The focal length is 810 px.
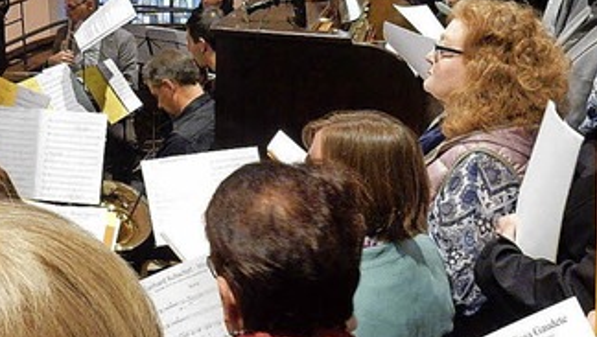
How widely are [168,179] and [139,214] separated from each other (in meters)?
0.70

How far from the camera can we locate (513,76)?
1892 millimetres

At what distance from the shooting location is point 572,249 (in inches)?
58.9

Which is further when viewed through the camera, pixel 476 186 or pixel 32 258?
pixel 476 186

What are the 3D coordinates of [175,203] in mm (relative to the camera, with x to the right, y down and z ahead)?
(-293, 83, 1917)

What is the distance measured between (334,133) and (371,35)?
174 centimetres

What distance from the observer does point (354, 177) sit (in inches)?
56.4

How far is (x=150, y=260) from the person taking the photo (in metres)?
2.38

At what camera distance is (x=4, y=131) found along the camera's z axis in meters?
2.32

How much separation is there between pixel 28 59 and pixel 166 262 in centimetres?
575

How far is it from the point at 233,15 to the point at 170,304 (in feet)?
7.95

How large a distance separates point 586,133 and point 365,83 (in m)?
1.41

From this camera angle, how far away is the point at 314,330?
1.13 m

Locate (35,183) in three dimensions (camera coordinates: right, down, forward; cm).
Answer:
(-77, 4, 232)

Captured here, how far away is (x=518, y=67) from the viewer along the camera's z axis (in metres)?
1.89

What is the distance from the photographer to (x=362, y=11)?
344 centimetres

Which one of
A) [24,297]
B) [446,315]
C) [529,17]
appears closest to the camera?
[24,297]

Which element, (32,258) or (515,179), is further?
(515,179)

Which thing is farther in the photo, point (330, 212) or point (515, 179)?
point (515, 179)

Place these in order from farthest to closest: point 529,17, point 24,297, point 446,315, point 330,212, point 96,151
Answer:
point 96,151
point 529,17
point 446,315
point 330,212
point 24,297

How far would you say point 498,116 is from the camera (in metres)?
1.87

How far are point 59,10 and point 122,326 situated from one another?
903 cm

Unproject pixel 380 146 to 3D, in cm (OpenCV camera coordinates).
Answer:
(16, -4, 161)
